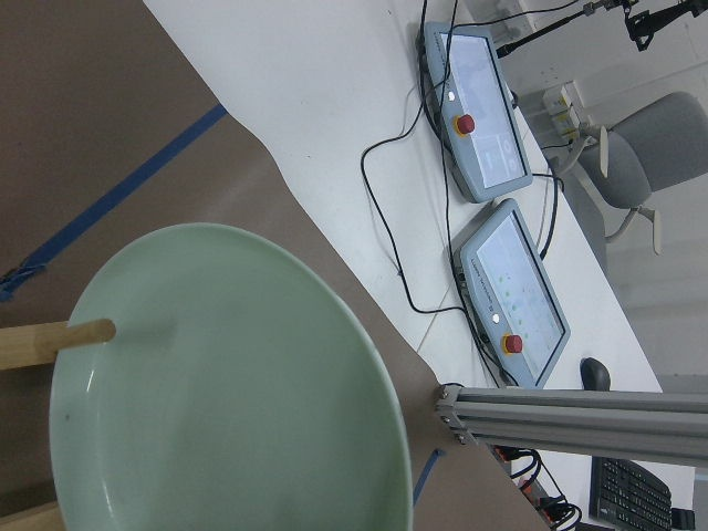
Question: How far does the spot at x=30, y=156 lie from the point of view of this shot?
Answer: 325 millimeters

Question: How far does the spot at x=486, y=233 lie from the point of view of this shot?
Answer: 830 millimeters

Question: How far does the spot at x=528, y=141 lie from the point of view of this shot?
Answer: 1063 millimeters

